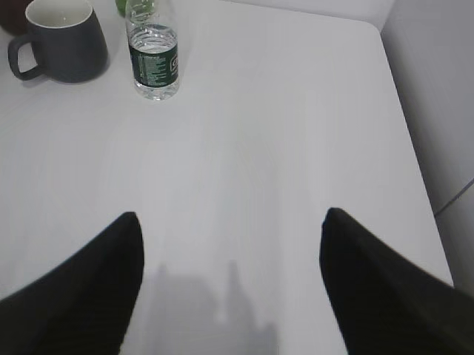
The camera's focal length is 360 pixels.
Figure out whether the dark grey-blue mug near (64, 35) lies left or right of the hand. Left.
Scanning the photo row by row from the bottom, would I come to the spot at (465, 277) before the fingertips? Yes.
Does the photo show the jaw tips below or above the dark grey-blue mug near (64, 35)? Below.
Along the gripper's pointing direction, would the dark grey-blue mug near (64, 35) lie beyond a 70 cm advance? No.
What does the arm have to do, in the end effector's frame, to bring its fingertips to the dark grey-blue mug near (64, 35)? 17.7 cm left; 3.7 cm up; 32.2 cm forward.
